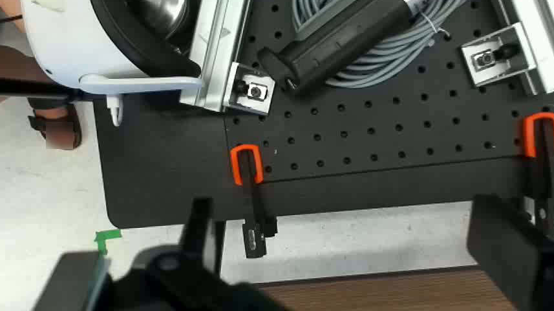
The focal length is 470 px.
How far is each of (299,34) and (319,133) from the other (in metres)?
0.101

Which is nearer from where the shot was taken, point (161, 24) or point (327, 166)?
point (161, 24)

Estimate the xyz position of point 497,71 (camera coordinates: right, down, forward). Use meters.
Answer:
(0.198, -0.075, 0.433)

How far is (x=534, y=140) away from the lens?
1.415 ft

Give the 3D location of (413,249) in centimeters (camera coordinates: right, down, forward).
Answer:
(33.8, 23.4, 118.4)

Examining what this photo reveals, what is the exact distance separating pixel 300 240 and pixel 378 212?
0.210 m

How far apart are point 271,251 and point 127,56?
96.1 centimetres

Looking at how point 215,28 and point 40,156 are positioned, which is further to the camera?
point 40,156

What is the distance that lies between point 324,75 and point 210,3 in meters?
0.119

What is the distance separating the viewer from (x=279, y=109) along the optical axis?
1.544 feet

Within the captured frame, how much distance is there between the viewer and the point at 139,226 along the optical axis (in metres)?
0.504

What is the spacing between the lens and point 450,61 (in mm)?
448

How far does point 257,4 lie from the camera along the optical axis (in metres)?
0.460

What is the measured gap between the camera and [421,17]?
0.431m

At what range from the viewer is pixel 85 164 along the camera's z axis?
1.265 metres

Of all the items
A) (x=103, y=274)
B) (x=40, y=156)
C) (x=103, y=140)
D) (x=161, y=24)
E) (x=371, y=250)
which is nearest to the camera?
(x=103, y=274)

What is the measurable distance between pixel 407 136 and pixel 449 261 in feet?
2.713

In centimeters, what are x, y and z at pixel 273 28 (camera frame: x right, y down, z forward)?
(-0.3, -12.3, 46.0)

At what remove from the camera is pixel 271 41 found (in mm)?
461

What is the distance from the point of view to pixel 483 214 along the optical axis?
15.0 cm

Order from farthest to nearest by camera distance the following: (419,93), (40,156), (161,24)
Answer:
(40,156) → (419,93) → (161,24)

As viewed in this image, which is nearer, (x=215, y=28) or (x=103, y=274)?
(x=103, y=274)

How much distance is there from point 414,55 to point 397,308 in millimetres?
252
